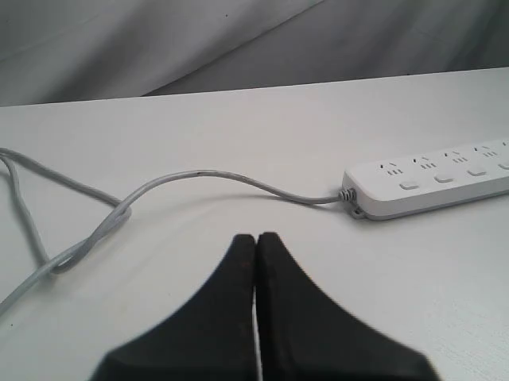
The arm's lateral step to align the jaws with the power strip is 14 centimetres right.
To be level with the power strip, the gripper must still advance 26 centimetres.
